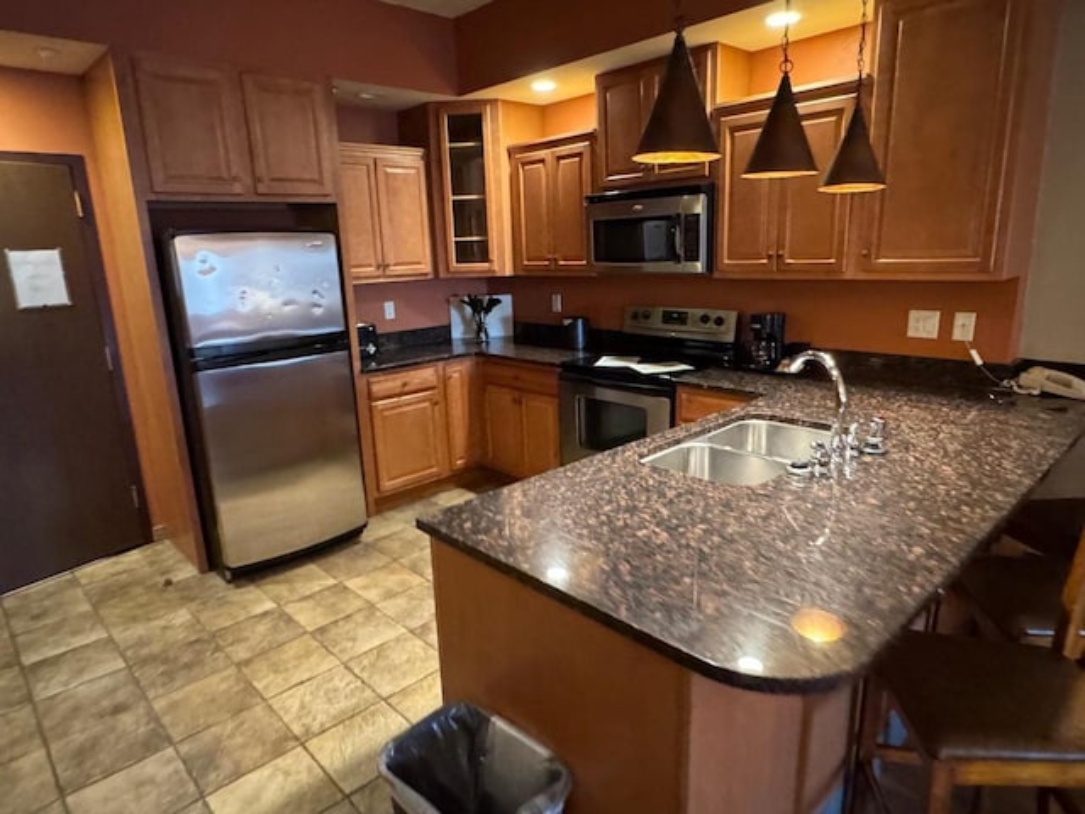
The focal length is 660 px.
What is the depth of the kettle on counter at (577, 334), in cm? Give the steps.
Endpoints: (578, 316), (578, 352)
Physical size ≈ 22.9 cm
Apparent size = 352 − 316 = 36 px
Depth = focal length × physical size / apparent size = 660 × 22.9 / 36 = 419.8 cm
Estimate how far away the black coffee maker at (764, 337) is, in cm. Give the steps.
Endpoints: (766, 312), (765, 370)
Physical size ≈ 29.2 cm
Apparent size = √((766 − 765)² + (370 − 312)²) = 58 px
Depth = focal length × physical size / apparent size = 660 × 29.2 / 58 = 332.3 cm
